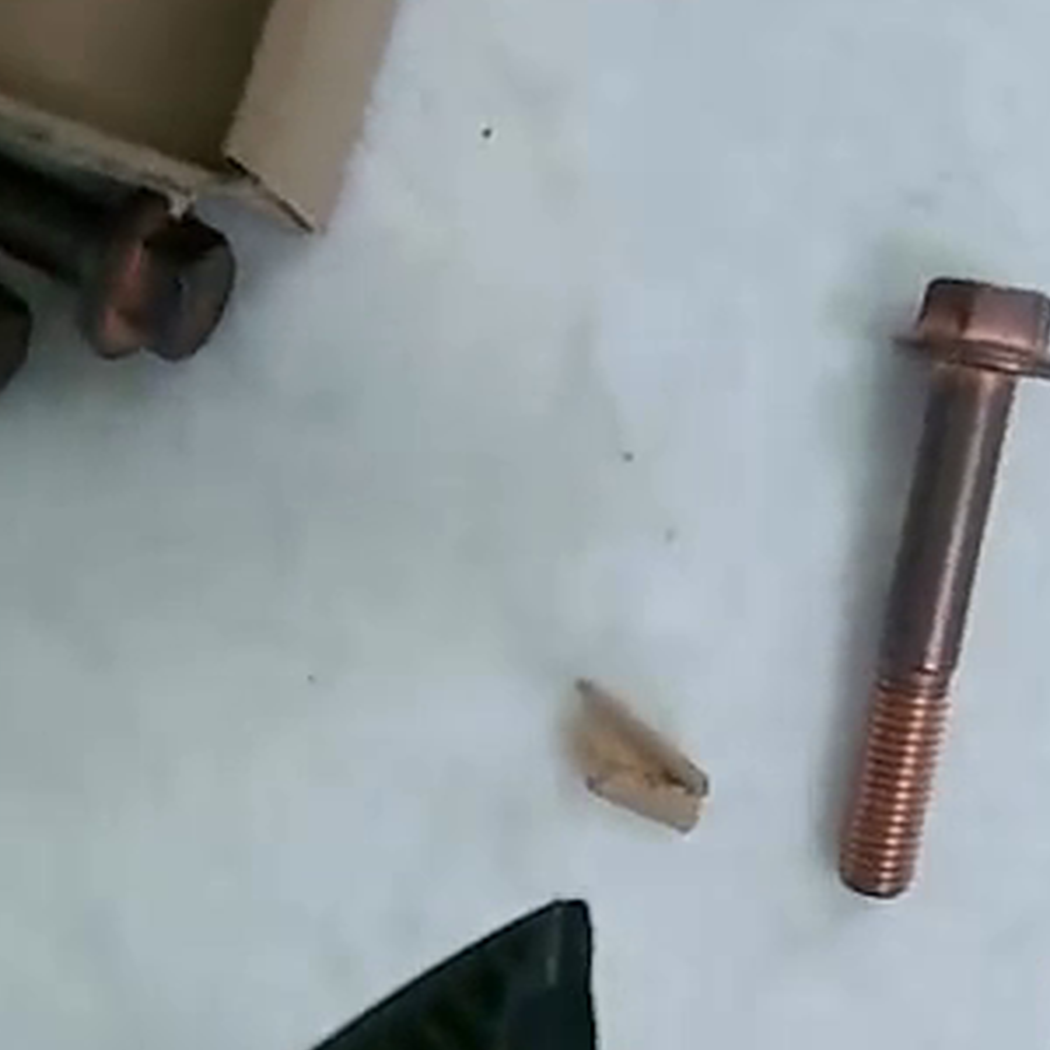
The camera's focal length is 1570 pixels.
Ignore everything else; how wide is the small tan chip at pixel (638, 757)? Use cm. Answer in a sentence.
The true width of the small tan chip at pixel (638, 757) is 1.1 cm.
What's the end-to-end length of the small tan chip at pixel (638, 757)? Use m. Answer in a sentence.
Based on the photo, the length of the small tan chip at pixel (638, 757) is estimated at 0.021 m.
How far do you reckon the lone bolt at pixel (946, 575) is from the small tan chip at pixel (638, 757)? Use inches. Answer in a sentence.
Measured in 3D, the distance from the lone bolt at pixel (946, 575) to the small tan chip at pixel (638, 757) is 1.8 in.
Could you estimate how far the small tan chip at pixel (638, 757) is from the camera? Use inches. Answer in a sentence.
The distance from the camera to the small tan chip at pixel (638, 757) is 7.8 in.
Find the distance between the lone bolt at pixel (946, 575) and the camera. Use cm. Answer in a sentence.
The lone bolt at pixel (946, 575) is at a depth of 18.8 cm.
